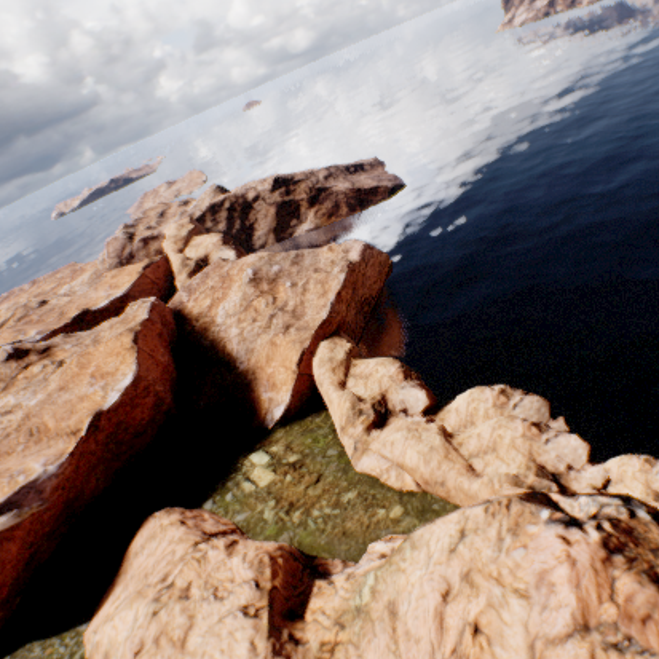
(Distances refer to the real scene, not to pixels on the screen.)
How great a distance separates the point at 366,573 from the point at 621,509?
11.7 meters

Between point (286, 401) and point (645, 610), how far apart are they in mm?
31343

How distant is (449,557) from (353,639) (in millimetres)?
5715

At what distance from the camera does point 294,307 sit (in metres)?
53.9

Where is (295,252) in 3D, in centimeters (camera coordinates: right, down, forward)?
(-376, -905, 5951)

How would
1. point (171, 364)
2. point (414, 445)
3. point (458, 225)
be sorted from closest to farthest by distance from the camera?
point (414, 445), point (171, 364), point (458, 225)

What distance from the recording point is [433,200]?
252 ft

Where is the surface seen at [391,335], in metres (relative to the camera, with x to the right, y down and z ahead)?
(6.50, 0.56, 52.10)

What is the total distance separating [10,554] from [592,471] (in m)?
34.5

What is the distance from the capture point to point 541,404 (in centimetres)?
3593

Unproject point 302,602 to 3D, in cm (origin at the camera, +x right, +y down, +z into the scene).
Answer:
(-122, 1310, 2550)

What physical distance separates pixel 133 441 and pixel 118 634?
19104 mm

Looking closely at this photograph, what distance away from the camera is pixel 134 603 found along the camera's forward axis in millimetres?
28012

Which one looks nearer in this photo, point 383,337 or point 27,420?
point 27,420

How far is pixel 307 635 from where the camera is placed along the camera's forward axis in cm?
2396

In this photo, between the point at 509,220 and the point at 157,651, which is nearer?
the point at 157,651

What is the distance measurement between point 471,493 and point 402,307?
28.3m

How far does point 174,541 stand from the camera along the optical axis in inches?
1227

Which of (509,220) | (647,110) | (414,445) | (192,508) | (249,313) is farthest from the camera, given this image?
(647,110)

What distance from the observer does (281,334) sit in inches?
1956

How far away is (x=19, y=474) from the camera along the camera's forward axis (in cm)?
3569

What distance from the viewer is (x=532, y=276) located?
50468 millimetres
